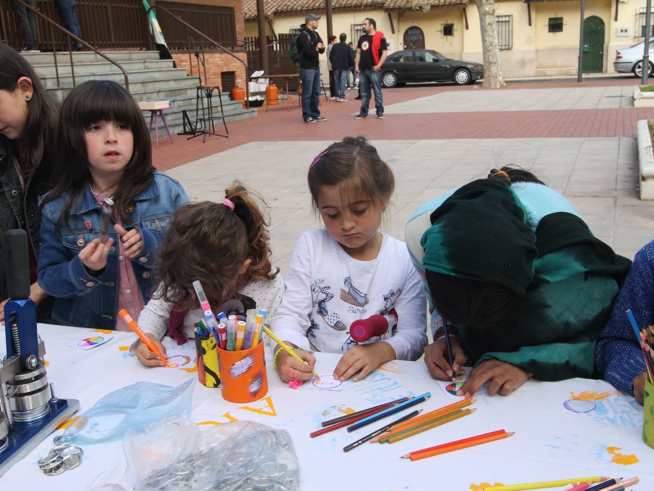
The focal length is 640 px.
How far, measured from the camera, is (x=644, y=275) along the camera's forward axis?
1.64 metres

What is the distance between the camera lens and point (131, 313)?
2.43m

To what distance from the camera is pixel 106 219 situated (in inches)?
88.8

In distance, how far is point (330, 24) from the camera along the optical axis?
2048 centimetres

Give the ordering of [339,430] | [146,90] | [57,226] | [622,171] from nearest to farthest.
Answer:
1. [339,430]
2. [57,226]
3. [622,171]
4. [146,90]

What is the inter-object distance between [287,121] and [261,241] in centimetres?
1163

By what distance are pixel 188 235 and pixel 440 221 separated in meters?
0.78

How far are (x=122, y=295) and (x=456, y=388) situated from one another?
4.43 feet

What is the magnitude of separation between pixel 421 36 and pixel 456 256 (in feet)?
98.0

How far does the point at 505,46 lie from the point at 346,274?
28592 millimetres

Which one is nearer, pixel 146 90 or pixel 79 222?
pixel 79 222

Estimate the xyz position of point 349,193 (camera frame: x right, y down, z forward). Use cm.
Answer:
(7, -16, 202)

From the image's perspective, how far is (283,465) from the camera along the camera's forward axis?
127cm

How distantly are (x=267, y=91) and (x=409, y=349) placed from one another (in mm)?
15518

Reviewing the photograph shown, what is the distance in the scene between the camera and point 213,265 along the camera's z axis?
6.24 feet

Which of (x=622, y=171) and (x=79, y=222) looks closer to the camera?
(x=79, y=222)

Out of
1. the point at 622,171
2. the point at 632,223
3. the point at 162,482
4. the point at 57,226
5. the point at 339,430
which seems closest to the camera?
the point at 162,482

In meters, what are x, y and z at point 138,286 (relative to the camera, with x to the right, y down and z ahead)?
(-0.70, 0.15, 2.41)

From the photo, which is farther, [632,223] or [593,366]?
[632,223]

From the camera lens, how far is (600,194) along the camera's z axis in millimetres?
5964

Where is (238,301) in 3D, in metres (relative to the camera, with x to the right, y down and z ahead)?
(-0.29, 0.19, 2.14)

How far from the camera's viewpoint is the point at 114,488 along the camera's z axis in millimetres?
1258

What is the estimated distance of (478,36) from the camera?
28.2 meters
